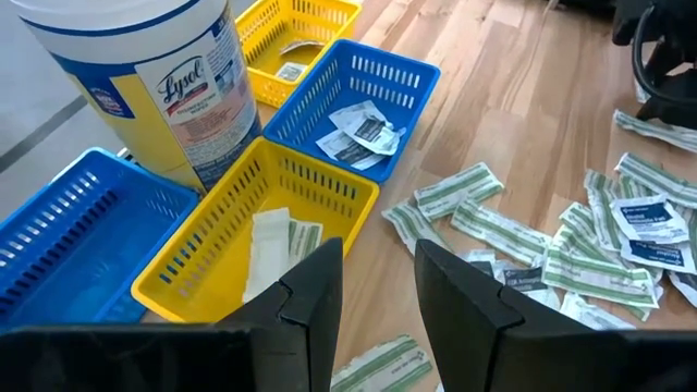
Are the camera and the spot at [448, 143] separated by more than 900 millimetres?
No
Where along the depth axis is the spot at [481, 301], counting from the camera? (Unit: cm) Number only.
6.8
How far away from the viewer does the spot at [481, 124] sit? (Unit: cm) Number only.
38.5
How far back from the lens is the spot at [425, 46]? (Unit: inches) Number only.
17.9
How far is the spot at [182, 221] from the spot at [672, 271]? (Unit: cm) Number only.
39.5
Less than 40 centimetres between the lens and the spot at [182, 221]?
Yes
